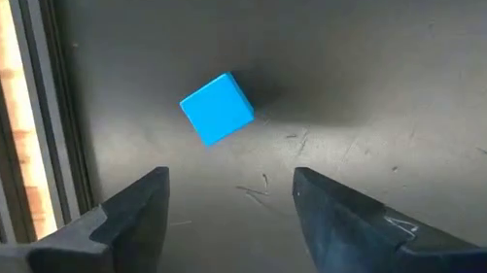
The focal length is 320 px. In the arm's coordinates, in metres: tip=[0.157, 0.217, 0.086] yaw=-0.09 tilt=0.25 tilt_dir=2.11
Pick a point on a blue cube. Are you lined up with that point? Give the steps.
Blue cube: pixel (217, 109)
Where the gripper would land: (242, 134)
Error right in the image ≈ -0.013 m
Error up in the image ≈ 0.018 m
Image right, in the arm's axes = (cos(yaw), sin(yaw)) = (cos(-0.09), sin(-0.09)) = (0.996, -0.090)
Image up, in the arm's axes = (-sin(yaw), cos(yaw)) = (0.090, 0.996)
Move = error right × image right + error up × image up = -0.013 × (0.996, -0.090) + 0.018 × (0.090, 0.996) = (-0.011, 0.019) m
New position = tip + move = (0.157, 0.217) + (-0.011, 0.019) = (0.146, 0.236) m
Length of the move = √((-0.011)² + 0.019²) = 0.022 m
Lined up (within 0.02 m)? 0.022 ≥ 0.02, so no
